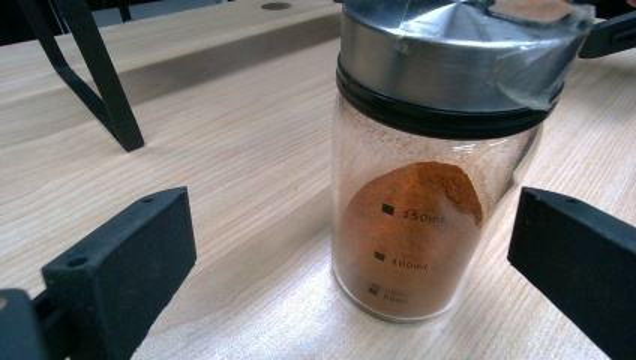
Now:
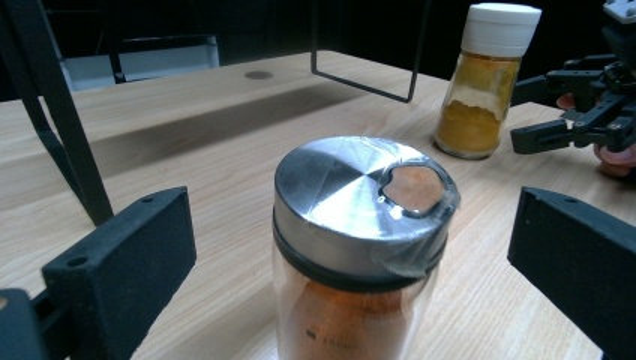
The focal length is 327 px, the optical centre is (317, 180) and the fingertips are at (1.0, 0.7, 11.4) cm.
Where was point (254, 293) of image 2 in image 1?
[298, 206]
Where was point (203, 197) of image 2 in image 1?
[232, 120]
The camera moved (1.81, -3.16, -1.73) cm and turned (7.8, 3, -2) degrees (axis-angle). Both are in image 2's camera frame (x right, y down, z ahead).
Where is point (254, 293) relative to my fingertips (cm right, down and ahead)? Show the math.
Same point in image 1: (298, 206)
Lens distortion: small
Corrected for the turn = (298, 206) rotated by (-7.8, -3, 2) degrees = (278, 251)
Shift in y = 251 - 293 = -42 px
Pixels from centre = 251 - 180 = 71 px
Depth = (focal length * move down - pixels from centre * move ahead) / shift = (327 * (-3.16) - 71 * (-1.73)) / (-42) = (-1033.32 - (-122.83)) / (-42) = -910.49 / (-42) = 21.7 cm
Right of the camera = (x - centre x) * depth / focal length = (254 - 317) * 21.7 / 327 = -4.2 cm
Down from the camera = (y - centre y) * depth / focal length = (293 - 180) * 21.7 / 327 = 7.5 cm
Offset = (right, down, depth) - fingertips = (-4.2, 7.5, 21.7) - (1.0, 0.7, 11.4) = (-5.2, 6.8, 10.3) cm
If I closed now, would that point be between the fingertips? no
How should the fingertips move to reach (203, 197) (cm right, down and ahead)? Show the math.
Same point in image 1: (232, 120)
Lens distortion: small
Corrected for the turn = (232, 120) rotated by (-7.8, -3, 2) degrees = (216, 161)
Shift in y = 161 - 197 = -36 px
Pixels from centre = 161 - 180 = -19 px
Depth = (focal length * move down - pixels from centre * move ahead) / shift = (327 * (-3.16) - (-19) * (-1.73)) / (-36) = (-1033.32 - 32.87) / (-36) = -1066.19 / (-36) = 29.6 cm
Right of the camera: about -10.5 cm
Down from the camera: about 1.5 cm
Offset = (right, down, depth) - fingertips = (-10.5, 1.5, 29.6) - (1.0, 0.7, 11.4) = (-11.5, 0.8, 18.2) cm
If I closed now, would that point be between the fingertips? no
